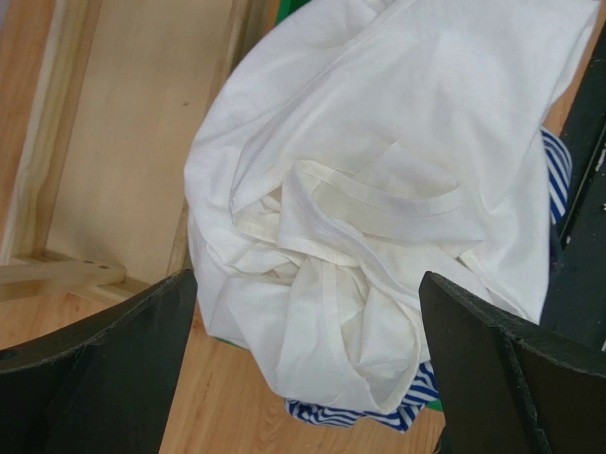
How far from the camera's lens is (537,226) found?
0.756 feet

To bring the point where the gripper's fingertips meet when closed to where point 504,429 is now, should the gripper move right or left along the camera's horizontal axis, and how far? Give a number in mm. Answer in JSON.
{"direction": "right", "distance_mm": 40}

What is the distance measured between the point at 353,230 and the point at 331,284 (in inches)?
1.76

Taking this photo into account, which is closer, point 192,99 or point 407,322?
point 407,322

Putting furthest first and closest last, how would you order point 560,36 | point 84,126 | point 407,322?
point 84,126
point 407,322
point 560,36

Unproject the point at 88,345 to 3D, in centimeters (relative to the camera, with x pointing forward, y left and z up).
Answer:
(8.1, 4.2, -2.3)

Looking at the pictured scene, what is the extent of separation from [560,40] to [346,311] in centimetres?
19.8

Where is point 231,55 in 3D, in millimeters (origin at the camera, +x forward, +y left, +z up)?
(423, 73, 177)

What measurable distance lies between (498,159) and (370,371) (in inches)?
6.11

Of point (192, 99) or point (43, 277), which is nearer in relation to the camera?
point (43, 277)

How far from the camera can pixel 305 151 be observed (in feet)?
0.860

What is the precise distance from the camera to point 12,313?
1.789 ft

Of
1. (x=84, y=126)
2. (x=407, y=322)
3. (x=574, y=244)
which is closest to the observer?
(x=407, y=322)

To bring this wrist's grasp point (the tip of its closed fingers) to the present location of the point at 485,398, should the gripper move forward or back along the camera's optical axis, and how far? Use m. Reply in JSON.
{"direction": "back", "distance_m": 0.056}

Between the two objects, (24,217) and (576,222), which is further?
(24,217)

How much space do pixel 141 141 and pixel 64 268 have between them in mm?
170

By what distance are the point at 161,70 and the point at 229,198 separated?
0.282 metres

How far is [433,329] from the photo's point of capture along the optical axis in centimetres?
13.2

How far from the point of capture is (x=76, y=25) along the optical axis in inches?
19.58

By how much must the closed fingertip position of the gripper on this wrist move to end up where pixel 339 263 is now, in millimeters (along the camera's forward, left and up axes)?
(119, -22, -4)

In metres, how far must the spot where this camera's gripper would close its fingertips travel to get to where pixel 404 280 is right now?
0.122

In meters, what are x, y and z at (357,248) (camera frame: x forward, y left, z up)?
(0.248, -0.033, -0.013)

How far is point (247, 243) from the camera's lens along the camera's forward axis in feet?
0.992

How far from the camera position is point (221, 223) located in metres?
0.303

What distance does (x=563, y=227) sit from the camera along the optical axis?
38.7 centimetres

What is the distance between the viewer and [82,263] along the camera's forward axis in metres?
0.468
